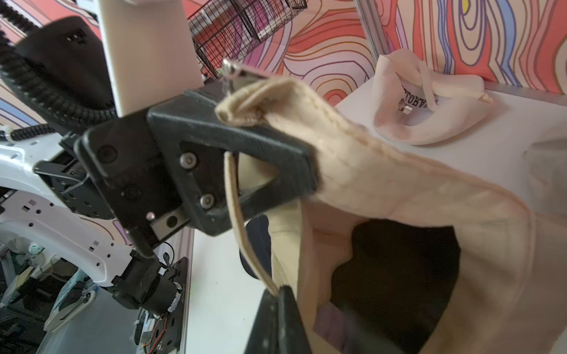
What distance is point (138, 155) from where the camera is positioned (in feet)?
0.39

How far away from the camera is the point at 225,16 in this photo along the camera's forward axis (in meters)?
0.55

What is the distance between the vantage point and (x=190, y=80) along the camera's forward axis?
14.4cm

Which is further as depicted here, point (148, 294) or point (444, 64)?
point (444, 64)

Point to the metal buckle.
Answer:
(235,71)

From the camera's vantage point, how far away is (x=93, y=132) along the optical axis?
0.11 m

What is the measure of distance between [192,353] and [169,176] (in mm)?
428

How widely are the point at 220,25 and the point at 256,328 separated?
2.048 feet

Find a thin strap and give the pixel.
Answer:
(241, 231)

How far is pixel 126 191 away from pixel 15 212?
35.9 cm

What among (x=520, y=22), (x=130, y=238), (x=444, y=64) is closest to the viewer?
(x=130, y=238)

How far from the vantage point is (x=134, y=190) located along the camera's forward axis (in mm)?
125

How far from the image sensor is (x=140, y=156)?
119mm

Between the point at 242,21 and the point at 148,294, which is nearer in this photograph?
the point at 148,294

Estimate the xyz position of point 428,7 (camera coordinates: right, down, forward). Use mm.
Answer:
(314, -342, 506)

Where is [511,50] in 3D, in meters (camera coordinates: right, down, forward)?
(0.398, -0.207, 0.417)

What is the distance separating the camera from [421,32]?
56.2 centimetres

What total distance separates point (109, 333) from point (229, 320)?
37.3cm

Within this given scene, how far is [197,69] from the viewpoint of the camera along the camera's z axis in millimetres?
145
